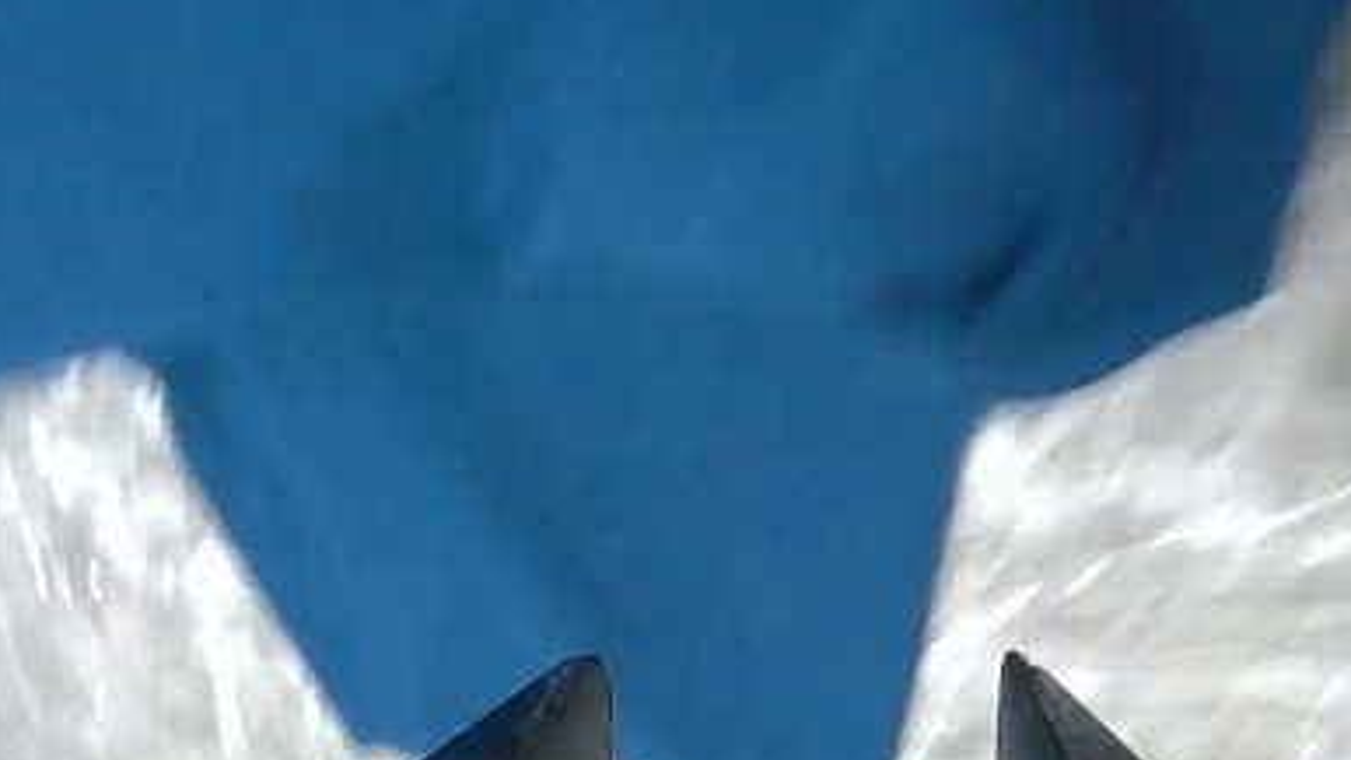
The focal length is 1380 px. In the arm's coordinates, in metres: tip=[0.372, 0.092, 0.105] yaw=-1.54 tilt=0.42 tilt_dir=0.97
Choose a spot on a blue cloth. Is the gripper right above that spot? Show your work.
Blue cloth: pixel (582, 113)
Going straight down, the gripper lands at: (996, 346)
Offset right in the picture ≈ -0.061 m
Offset up in the picture ≈ 0.033 m
Picture right, in the arm's axes = (cos(yaw), sin(yaw)) = (cos(-1.54), sin(-1.54)) = (0.031, -1.000)
Picture up, in the arm's axes = (-sin(yaw), cos(yaw)) = (1.000, 0.031)
Move = offset right × picture right + offset up × picture up = -0.061 × (0.031, -1.000) + 0.033 × (1.000, 0.031) = (0.031, 0.062) m
New position = tip + move = (0.372, 0.092) + (0.031, 0.062) = (0.403, 0.154) m
Distance to move = √(0.031² + 0.062²) = 0.069 m
Lined up (within 0.02 m)? 0.069 ≥ 0.02, so no
